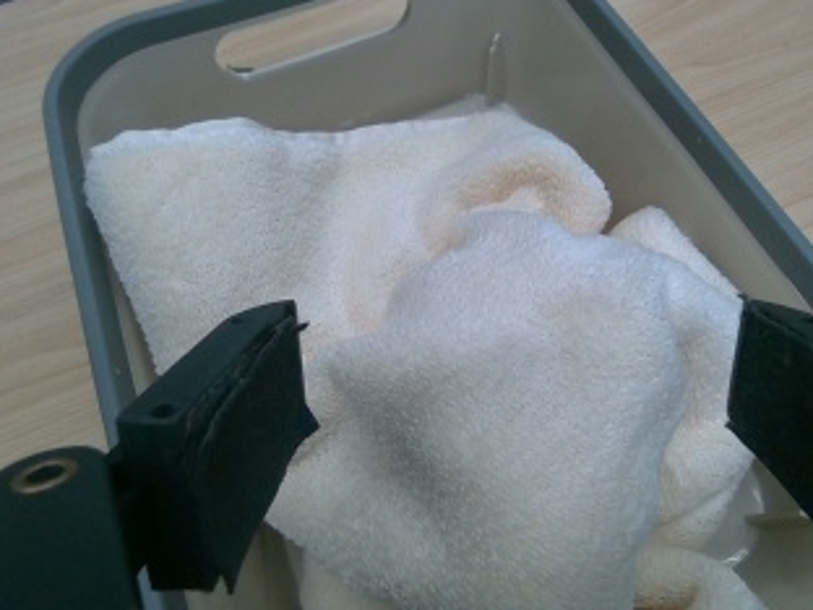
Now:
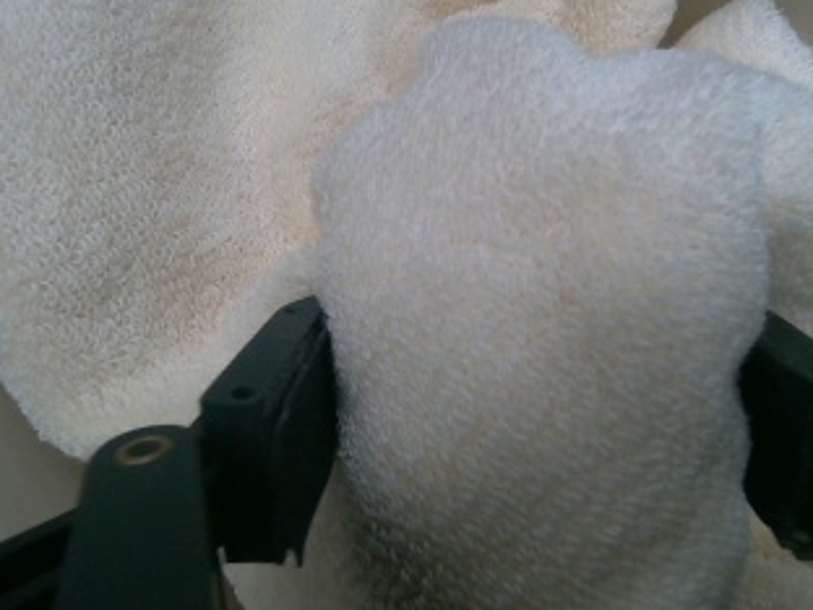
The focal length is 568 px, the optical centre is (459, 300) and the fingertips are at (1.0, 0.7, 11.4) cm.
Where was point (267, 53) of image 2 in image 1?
[354, 221]
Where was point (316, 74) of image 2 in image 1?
[386, 234]
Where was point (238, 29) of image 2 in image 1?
[338, 207]
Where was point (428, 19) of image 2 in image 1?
[459, 208]
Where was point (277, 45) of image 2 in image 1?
[361, 217]
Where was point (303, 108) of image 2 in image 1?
[376, 252]
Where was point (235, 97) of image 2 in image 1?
[332, 246]
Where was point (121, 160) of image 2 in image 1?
[265, 269]
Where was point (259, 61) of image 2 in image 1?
[349, 226]
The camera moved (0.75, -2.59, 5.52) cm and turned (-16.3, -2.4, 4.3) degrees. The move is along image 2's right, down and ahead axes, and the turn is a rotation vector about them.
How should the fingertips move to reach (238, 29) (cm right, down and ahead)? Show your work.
Match in image 1: (338, 207)
Lens distortion: small
With the camera's turn undone = (338, 207) rotated by (16.3, 2.4, -4.3) degrees = (339, 39)
Disparity in x = 339 - 238 = 101 px
Pixels from centre = 339 - 459 = -120 px
Depth = (focal length · move right - pixels from centre · move ahead) / disparity = (568 · 0.75 - (-120) · 5.52) / 101 = (426 - (-662.4)) / 101 = 1088.4 / 101 = 10.8 cm
Right of the camera = (x - centre x) · depth / focal length = (238 - 459) · 10.8 / 568 = -4.2 cm
Down from the camera = (y - centre y) · depth / focal length = (29 - 300) · 10.8 / 568 = -5.2 cm
From the fingertips = (right, down, depth) - fingertips = (-4.2, -5.2, 10.8) - (1.0, 0.7, 11.4) = (-5.2, -5.9, -0.6) cm
Between the fingers? no
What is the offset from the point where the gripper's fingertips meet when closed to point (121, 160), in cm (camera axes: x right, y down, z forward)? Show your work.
Match in image 1: (265, 269)
Lens distortion: small
With the camera's turn undone = (265, 269) rotated by (16.3, 2.4, -4.3) degrees = (274, 116)
Disparity in x = 274 - 121 = 153 px
Pixels from centre = 274 - 459 = -185 px
Depth = (focal length · move right - pixels from centre · move ahead) / disparity = (568 · 0.75 - (-185) · 5.52) / 153 = (426 - (-1021.2)) / 153 = 1447.2 / 153 = 9.5 cm
Right of the camera = (x - centre x) · depth / focal length = (121 - 459) · 9.5 / 568 = -5.7 cm
Down from the camera = (y - centre y) · depth / focal length = (160 - 300) · 9.5 / 568 = -2.3 cm
From the fingertips = (right, down, depth) - fingertips = (-5.7, -2.3, 9.5) - (1.0, 0.7, 11.4) = (-6.7, -3.0, -1.9) cm
Between the fingers? no
